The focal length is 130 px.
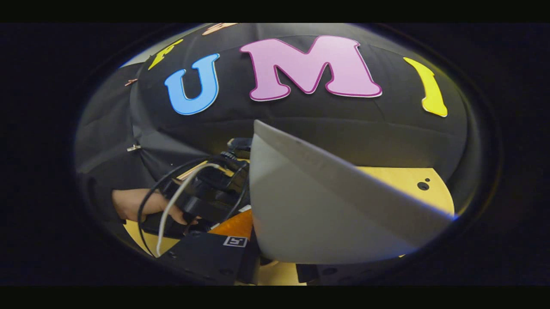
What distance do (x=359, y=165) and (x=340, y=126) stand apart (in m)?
0.195

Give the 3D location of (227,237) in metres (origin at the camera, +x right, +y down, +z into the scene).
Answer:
(-0.033, 0.058, 0.072)

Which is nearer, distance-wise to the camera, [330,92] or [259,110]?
[330,92]

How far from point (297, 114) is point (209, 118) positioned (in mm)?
368

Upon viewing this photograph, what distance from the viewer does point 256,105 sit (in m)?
0.376

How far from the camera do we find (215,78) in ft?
1.049

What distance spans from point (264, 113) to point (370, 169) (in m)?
0.443

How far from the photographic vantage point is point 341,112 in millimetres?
305

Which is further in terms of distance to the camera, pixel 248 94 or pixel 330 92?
pixel 248 94

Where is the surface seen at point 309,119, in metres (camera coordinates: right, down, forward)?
(0.102, -0.155, 0.357)

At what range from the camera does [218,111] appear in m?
0.435

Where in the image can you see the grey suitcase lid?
[326, 206]

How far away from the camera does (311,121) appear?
0.362 meters

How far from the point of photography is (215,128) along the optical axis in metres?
0.502

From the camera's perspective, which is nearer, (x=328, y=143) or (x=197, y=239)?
(x=197, y=239)

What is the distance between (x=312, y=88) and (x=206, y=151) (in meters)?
0.635

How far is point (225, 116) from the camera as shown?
17.48 inches

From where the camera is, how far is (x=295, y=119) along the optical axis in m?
0.376
